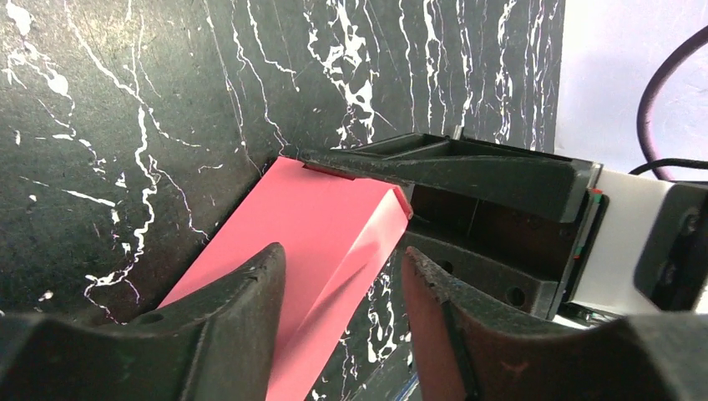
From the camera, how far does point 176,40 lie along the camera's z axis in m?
0.158

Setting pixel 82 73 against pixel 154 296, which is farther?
pixel 154 296

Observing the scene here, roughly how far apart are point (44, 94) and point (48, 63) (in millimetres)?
11

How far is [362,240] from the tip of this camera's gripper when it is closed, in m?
0.009

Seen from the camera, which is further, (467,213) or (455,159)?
(467,213)

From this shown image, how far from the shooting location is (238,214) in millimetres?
184

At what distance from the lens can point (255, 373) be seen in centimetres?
9.5

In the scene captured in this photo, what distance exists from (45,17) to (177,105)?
0.052m

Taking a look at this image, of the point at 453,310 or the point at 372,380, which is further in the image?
the point at 372,380

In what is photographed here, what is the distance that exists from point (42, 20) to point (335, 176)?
123 millimetres

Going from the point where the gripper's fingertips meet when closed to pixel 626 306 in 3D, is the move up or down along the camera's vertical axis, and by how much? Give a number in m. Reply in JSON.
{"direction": "down", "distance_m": 0.022}

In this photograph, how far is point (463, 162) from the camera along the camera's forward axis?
157 mm

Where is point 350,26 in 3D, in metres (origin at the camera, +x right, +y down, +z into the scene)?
(0.002, -0.115, 0.233)

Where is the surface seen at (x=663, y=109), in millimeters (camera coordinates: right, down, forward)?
(482, -143, 544)

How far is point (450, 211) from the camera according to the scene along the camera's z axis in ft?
0.650

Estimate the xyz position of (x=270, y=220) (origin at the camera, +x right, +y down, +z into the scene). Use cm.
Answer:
(-3.7, 0.8, 17.1)

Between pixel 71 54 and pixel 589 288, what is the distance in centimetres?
22.3

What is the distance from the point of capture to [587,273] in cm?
14.9

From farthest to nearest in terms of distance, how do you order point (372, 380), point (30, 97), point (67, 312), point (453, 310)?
point (372, 380), point (67, 312), point (30, 97), point (453, 310)

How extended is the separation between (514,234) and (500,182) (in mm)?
30

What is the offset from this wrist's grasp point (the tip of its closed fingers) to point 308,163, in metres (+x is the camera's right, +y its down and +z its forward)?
(-0.017, -0.037, 0.027)

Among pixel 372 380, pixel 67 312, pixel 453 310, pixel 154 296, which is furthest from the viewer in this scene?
pixel 372 380

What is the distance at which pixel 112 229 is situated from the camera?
0.153 m

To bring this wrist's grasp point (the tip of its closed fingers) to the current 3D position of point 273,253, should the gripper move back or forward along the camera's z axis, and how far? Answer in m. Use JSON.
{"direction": "back", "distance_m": 0.025}

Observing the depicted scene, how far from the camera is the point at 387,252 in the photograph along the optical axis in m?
0.164

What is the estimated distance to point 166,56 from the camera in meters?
0.156

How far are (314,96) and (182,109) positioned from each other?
8.2cm
